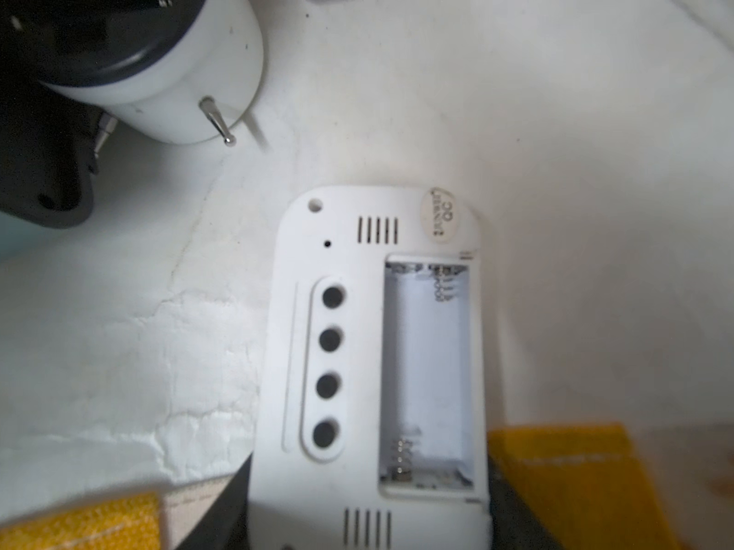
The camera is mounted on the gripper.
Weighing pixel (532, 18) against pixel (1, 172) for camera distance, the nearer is pixel (1, 172).
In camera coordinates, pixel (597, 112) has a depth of 4.4 in.
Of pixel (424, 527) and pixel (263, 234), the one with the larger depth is pixel (263, 234).
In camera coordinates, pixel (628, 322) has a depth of 3.9 in.
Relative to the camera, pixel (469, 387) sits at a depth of 3.2 in.
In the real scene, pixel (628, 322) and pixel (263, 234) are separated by 4.9 in, point to point.
